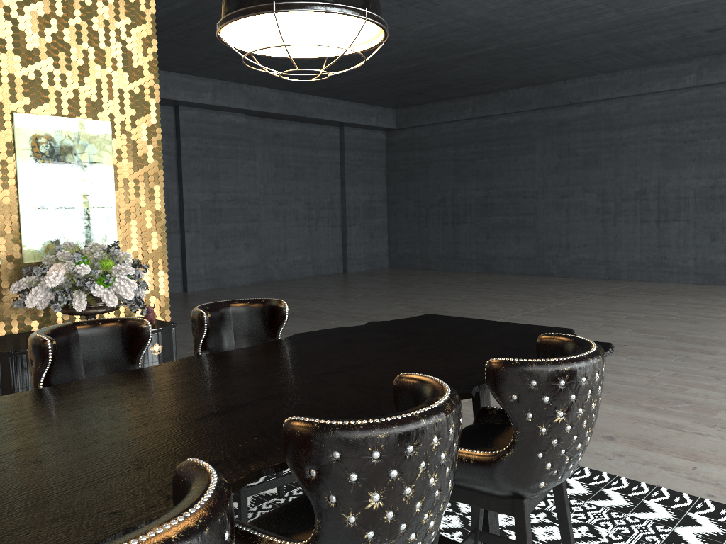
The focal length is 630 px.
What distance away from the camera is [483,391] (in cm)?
257

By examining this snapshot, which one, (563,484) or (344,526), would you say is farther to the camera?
(563,484)

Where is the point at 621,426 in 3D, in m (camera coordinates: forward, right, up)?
(4.40, 1.81, -1.13)

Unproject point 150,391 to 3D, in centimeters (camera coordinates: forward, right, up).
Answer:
(221, -74, -44)

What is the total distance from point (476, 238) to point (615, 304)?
5917mm

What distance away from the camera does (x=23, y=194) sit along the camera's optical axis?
14.8 feet

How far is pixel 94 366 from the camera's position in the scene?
105 inches

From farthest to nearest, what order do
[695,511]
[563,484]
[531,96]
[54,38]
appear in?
[531,96], [54,38], [695,511], [563,484]

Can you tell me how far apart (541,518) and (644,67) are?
1178 centimetres

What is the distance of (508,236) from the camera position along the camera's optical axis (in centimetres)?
1509

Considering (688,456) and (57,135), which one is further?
(57,135)

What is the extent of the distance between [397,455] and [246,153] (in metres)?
13.3

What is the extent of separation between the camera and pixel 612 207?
43.8ft

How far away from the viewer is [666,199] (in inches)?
497

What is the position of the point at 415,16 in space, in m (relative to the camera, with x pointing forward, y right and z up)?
(9.00, 0.75, 3.57)

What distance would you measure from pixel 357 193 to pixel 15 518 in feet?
51.3

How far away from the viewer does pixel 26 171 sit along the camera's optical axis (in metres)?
4.53

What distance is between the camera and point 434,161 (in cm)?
1641

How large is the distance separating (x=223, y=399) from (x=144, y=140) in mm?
3724

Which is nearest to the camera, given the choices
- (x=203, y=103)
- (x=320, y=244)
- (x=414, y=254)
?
(x=203, y=103)

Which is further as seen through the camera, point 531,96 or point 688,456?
point 531,96

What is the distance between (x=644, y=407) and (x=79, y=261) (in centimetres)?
425

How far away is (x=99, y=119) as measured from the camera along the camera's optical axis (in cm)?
493
